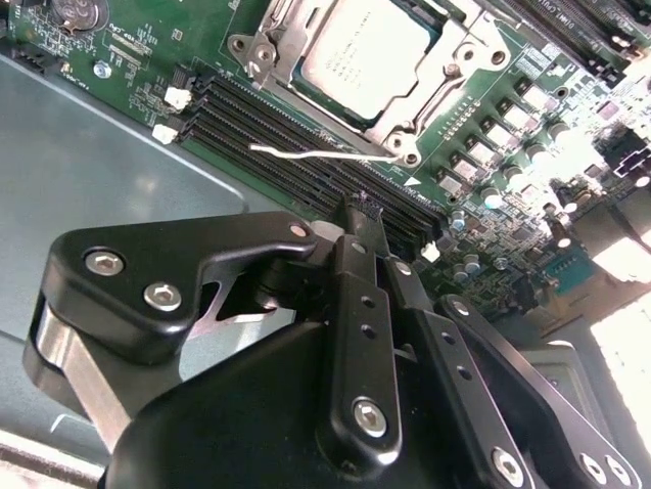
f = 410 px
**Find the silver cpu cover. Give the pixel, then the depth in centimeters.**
(461, 48), 16 cm

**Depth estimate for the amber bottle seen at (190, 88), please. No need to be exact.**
I don't see an amber bottle.

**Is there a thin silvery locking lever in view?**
Yes.

